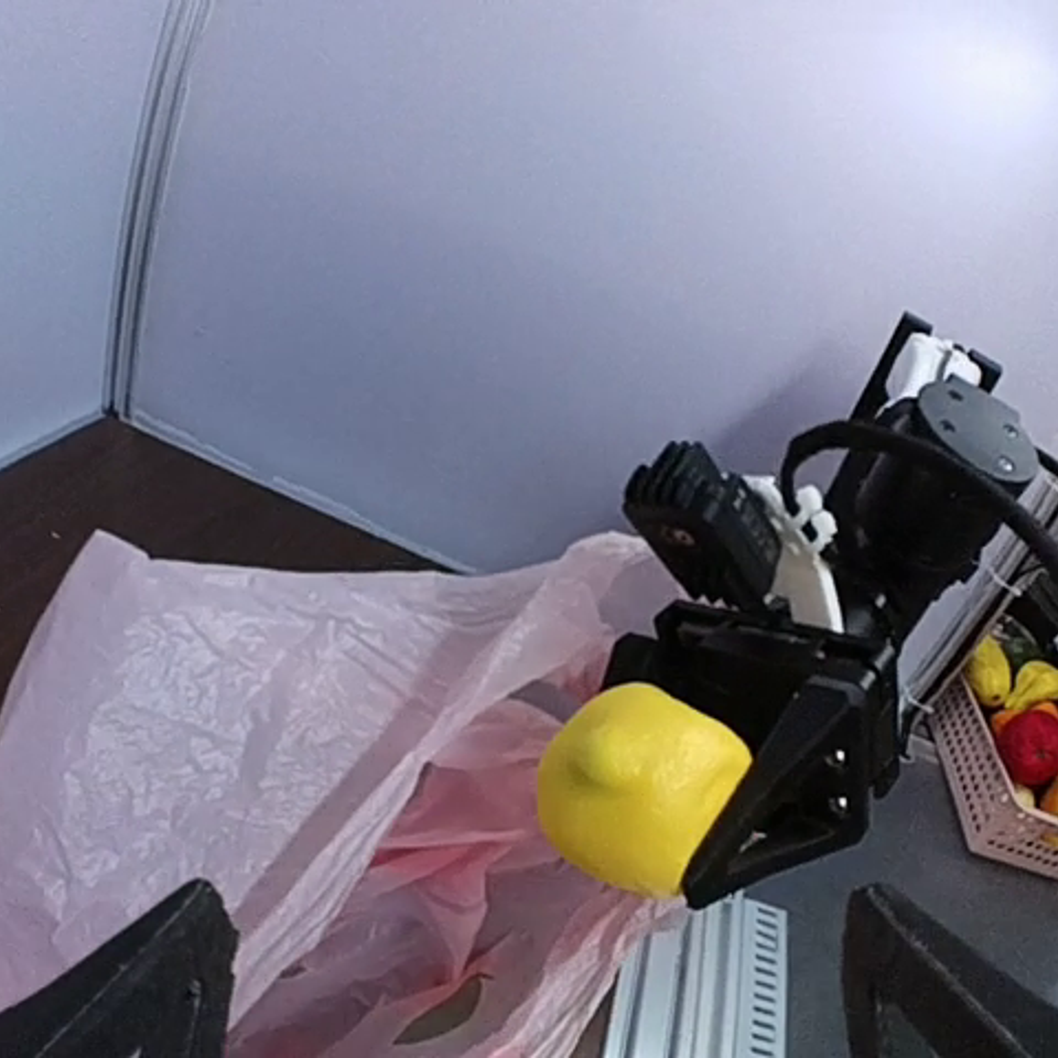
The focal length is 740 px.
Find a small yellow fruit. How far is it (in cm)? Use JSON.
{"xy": [635, 776], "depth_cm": 19.4}
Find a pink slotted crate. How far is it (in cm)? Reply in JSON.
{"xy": [1003, 832], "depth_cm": 58.9}
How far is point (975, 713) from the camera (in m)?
0.69
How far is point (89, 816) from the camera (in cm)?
16.5
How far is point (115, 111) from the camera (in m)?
0.60
